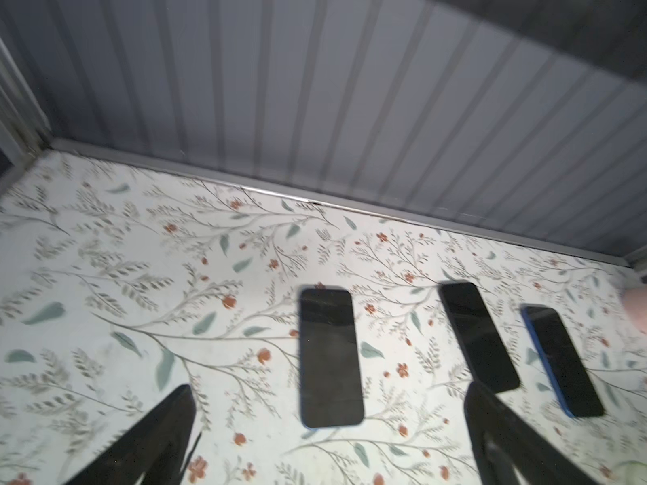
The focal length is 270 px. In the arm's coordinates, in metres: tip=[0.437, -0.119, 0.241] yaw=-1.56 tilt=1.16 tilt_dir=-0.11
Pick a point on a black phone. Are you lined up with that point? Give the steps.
Black phone: pixel (485, 352)
Where the gripper would land if lowered vertically: (265, 446)
Offset right in the image ≈ 0.287 m
Offset up in the image ≈ 0.104 m
Image right, in the arm's axes = (cos(yaw), sin(yaw)) = (cos(-1.56), sin(-1.56)) = (0.011, -1.000)
Image up, in the arm's axes = (-sin(yaw), cos(yaw)) = (1.000, 0.011)
Move = offset right × image right + offset up × image up = 0.287 × (0.011, -1.000) + 0.104 × (1.000, 0.011) = (0.107, -0.286) m
New position = tip + move = (0.437, -0.119) + (0.107, -0.286) = (0.544, -0.405) m
Length of the move = √(0.107² + (-0.286)²) = 0.305 m
Lined up (within 0.02 m)? 0.305 ≥ 0.02, so no
